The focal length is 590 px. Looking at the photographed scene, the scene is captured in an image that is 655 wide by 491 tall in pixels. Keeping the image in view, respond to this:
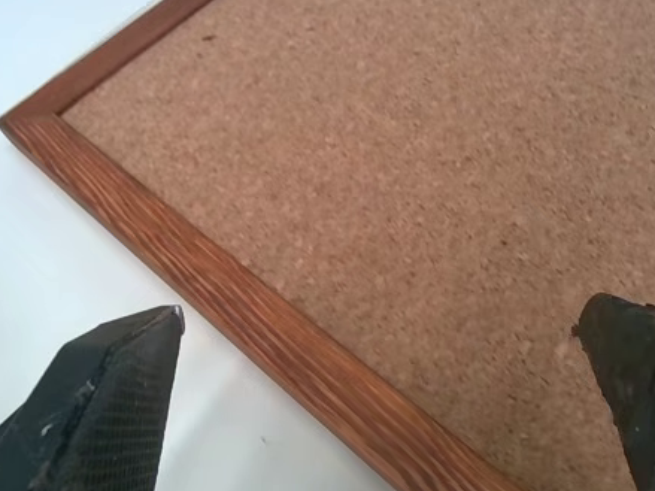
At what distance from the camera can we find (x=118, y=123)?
241 mm

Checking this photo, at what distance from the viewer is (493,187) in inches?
7.38

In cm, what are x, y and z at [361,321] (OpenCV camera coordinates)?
(1.0, 2.2, 17.1)

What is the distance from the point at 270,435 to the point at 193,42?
0.17 meters

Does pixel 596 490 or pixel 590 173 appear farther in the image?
pixel 590 173

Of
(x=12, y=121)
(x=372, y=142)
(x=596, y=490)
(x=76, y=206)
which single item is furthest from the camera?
(x=12, y=121)

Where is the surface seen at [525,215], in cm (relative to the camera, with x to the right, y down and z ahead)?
(6.1, -0.9, 18.0)

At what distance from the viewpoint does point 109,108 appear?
24.7 cm

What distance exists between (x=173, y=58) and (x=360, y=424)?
0.18 metres

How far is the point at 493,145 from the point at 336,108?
58 millimetres

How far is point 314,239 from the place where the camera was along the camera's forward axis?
0.19 meters

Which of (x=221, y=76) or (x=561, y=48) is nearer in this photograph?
(x=561, y=48)

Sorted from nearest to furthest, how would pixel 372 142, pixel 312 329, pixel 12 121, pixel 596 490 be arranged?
pixel 596 490
pixel 312 329
pixel 372 142
pixel 12 121

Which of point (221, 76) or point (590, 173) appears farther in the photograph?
point (221, 76)

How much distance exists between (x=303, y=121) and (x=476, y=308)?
0.314ft

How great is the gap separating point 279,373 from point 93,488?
100 millimetres

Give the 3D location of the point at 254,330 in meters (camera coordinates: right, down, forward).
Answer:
(-0.022, 0.025, 0.175)

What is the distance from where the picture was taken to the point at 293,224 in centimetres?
19.5

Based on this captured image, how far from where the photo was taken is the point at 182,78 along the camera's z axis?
245 millimetres

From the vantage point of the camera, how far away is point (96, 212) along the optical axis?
0.21 metres

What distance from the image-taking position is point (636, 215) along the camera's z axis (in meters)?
0.17

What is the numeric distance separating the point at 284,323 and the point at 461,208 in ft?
0.22

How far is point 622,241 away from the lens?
0.17 metres
